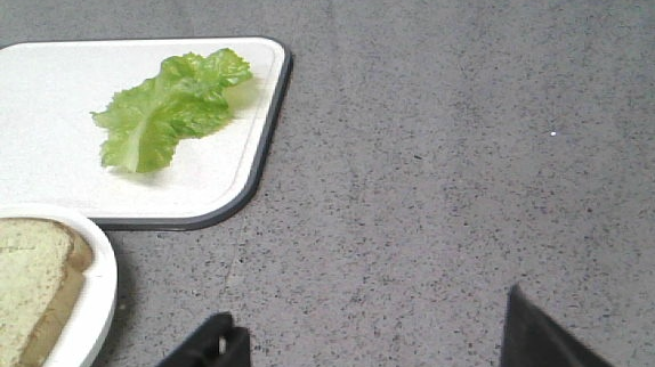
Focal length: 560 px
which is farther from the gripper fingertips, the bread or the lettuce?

lettuce

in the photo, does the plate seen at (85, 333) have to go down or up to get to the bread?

up

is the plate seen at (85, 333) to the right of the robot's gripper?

no

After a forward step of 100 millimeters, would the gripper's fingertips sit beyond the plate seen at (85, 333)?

no

